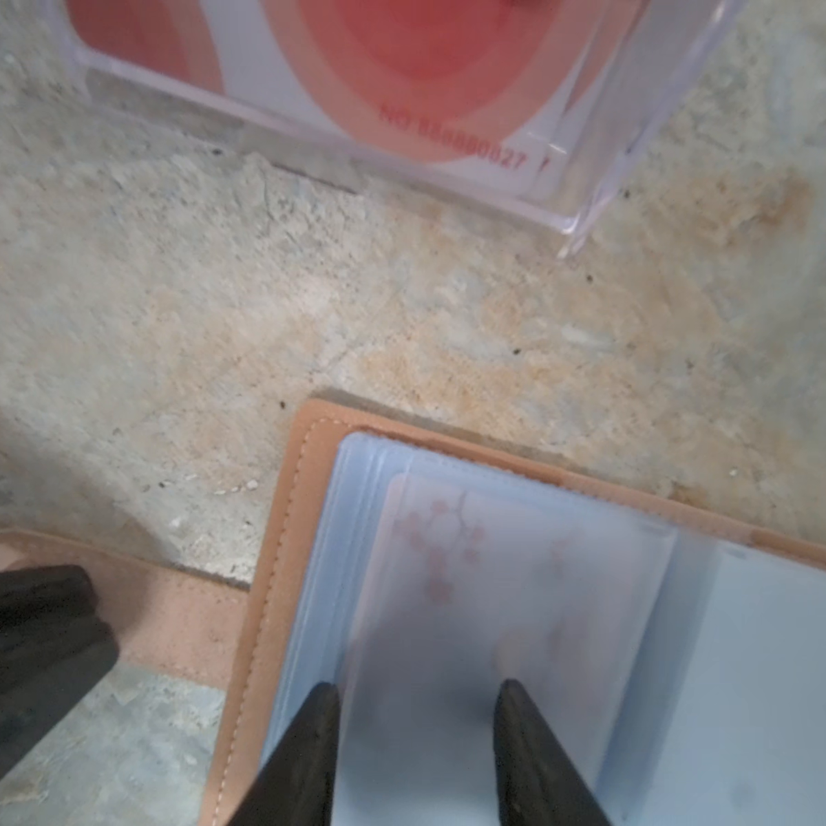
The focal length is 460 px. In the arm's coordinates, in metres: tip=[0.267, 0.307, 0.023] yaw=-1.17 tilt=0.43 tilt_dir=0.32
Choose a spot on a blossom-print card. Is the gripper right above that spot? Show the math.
Blossom-print card: at (486, 572)
Spot straight below the gripper: (415, 703)
Offset right in the image ≈ 0.014 m
Offset up in the image ≈ 0.026 m
Image right, in the arm's axes = (cos(yaw), sin(yaw)) = (cos(-1.17), sin(-1.17)) = (0.390, -0.921)
Image up, in the arm's axes = (-sin(yaw), cos(yaw)) = (0.921, 0.390)
Move = offset right × image right + offset up × image up = 0.014 × (0.390, -0.921) + 0.026 × (0.921, 0.390) = (0.029, -0.003) m
Target = tip + move = (0.267, 0.307) + (0.029, -0.003) = (0.296, 0.304) m
Distance to move = √(0.029² + (-0.003)²) = 0.029 m
Lined up (within 0.02 m)? 0.029 ≥ 0.02, so no
